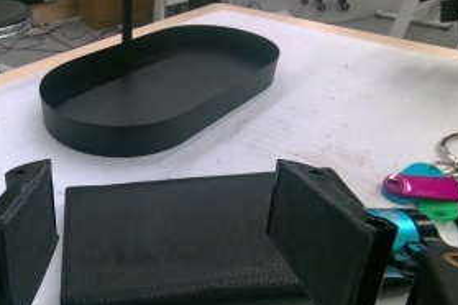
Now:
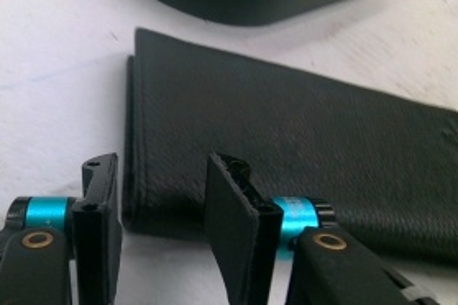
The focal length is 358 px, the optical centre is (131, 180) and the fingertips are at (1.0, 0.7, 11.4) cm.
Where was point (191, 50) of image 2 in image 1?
[106, 191]
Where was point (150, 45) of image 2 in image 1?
[75, 197]
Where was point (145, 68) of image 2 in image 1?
[70, 215]
